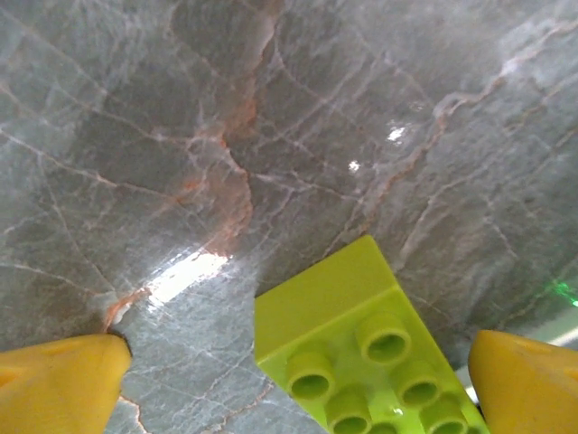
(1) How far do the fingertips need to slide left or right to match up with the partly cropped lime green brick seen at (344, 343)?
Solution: 1.0 centimeters to the right
